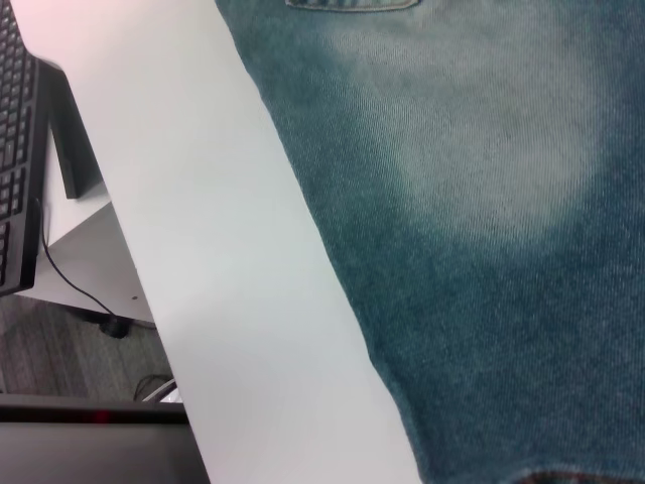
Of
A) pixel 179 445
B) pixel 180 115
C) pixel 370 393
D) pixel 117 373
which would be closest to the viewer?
pixel 370 393

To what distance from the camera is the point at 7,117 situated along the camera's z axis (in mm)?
722

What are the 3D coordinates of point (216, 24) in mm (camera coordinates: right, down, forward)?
(-62, -120, 338)

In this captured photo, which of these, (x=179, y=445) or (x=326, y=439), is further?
(x=179, y=445)

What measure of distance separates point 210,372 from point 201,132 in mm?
127

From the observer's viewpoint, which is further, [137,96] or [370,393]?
[137,96]

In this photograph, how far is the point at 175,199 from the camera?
32.4cm

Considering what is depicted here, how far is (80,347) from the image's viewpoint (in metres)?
1.552

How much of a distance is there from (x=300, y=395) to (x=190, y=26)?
0.217m

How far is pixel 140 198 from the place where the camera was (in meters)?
0.338

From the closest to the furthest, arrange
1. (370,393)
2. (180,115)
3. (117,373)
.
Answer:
(370,393)
(180,115)
(117,373)

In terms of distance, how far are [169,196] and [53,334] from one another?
4.744 ft

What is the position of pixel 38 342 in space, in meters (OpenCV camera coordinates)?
(-0.764, 0.261, 1.625)

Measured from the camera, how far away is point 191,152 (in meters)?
0.327

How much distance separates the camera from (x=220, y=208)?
307 millimetres

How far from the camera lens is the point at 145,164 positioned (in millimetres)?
343

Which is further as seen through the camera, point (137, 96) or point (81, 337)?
point (81, 337)

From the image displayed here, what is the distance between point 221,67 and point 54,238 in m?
0.449

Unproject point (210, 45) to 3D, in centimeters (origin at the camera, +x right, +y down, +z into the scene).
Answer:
(-6.5, -10.8, 33.7)

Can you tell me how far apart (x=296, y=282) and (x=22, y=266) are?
20.55 inches

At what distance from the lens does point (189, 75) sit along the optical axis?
1.116 ft

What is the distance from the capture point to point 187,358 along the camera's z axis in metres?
0.294

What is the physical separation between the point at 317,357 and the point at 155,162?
15.3 centimetres
